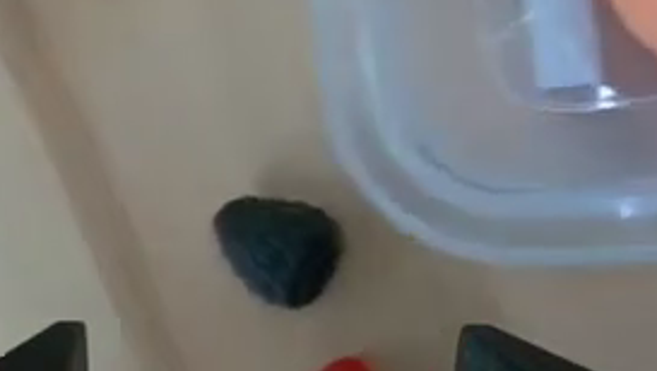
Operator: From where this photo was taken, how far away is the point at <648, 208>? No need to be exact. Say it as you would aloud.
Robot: one hundred seventy-one millimetres
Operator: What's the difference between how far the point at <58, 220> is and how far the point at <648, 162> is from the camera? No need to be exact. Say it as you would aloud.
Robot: twenty-six millimetres
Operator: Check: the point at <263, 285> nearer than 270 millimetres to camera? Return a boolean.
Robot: true
